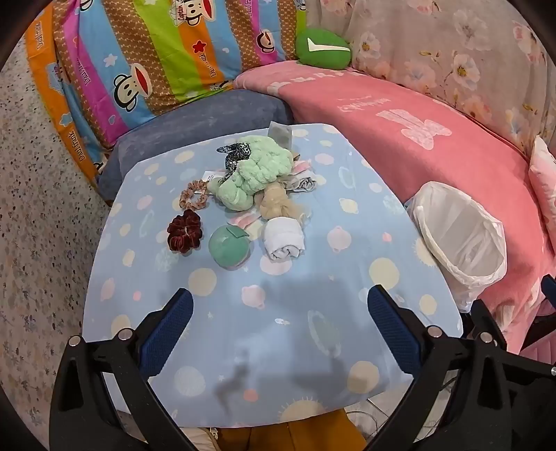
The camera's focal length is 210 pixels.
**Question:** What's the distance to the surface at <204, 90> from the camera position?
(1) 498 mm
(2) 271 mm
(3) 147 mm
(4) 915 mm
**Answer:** (4) 915 mm

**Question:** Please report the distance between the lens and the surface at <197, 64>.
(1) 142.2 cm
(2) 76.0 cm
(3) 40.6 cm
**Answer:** (2) 76.0 cm

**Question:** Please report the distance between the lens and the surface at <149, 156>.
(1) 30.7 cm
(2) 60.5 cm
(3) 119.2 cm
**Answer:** (2) 60.5 cm

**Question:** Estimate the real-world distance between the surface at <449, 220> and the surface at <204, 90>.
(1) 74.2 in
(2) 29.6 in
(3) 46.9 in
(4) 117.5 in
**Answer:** (3) 46.9 in

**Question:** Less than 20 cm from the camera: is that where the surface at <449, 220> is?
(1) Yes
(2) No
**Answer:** (2) No

